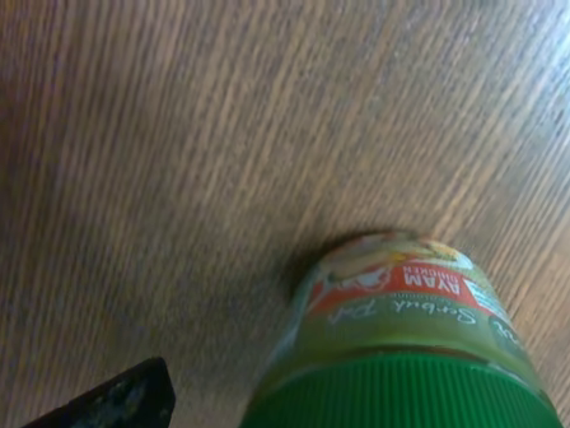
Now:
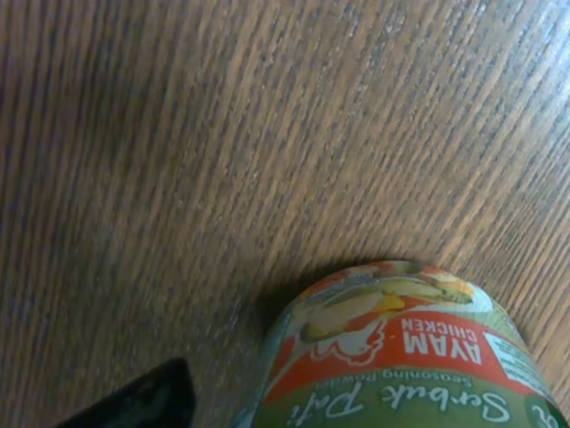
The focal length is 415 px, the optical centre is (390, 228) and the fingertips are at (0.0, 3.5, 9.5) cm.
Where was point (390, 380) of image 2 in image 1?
[395, 297]
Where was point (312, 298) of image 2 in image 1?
[335, 257]
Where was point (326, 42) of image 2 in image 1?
[348, 63]
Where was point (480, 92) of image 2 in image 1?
[465, 102]
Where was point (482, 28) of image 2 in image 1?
[467, 54]
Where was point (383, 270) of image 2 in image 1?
[389, 237]
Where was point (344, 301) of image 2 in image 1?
[359, 256]
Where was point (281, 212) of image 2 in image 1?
[309, 193]
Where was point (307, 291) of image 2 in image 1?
[329, 253]
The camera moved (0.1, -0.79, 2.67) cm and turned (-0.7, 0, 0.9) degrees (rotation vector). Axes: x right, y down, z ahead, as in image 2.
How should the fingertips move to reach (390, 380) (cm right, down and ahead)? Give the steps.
Match in image 1: (395, 297)
Lens distortion: small
Without the rotation = (395, 297) rotated by (0.7, 0, -0.9) degrees = (396, 292)
Disparity in y = 292 - 380 = -88 px
Pixels from centre = 292 - 228 = 64 px
Depth = (focal length * move down - pixels from centre * move ahead) / disparity = (415 * (-0.79) - 64 * 2.67) / (-88) = (-327.85 - 170.88) / (-88) = -498.73 / (-88) = 5.7 cm
Right of the camera = (x - centre x) * depth / focal length = (390 - 390) * 5.7 / 415 = 0.0 cm
Down from the camera = (y - centre y) * depth / focal length = (380 - 228) * 5.7 / 415 = 2.1 cm
Offset = (right, down, depth) - fingertips = (0.0, 2.1, 5.7) - (0.0, 3.5, 9.5) = (0.0, -1.4, -3.8) cm
Between the fingers? no
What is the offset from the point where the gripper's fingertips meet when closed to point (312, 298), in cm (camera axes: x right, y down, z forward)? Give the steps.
Match in image 1: (335, 257)
Lens distortion: small
Without the rotation = (335, 257) rotated by (0.7, 0, -0.9) degrees = (335, 253)
Disparity in y = 253 - 298 = -45 px
Pixels from centre = 253 - 228 = 25 px
Depth = (focal length * move down - pixels from centre * move ahead) / disparity = (415 * (-0.79) - 25 * 2.67) / (-45) = (-327.85 - 66.75) / (-45) = -394.6 / (-45) = 8.8 cm
Right of the camera = (x - centre x) * depth / focal length = (312 - 390) * 8.8 / 415 = -1.7 cm
Down from the camera = (y - centre y) * depth / focal length = (298 - 228) * 8.8 / 415 = 1.5 cm
Offset = (right, down, depth) - fingertips = (-1.7, 1.5, 8.8) - (0.0, 3.5, 9.5) = (-1.7, -2.0, -0.7) cm
Between the fingers? no
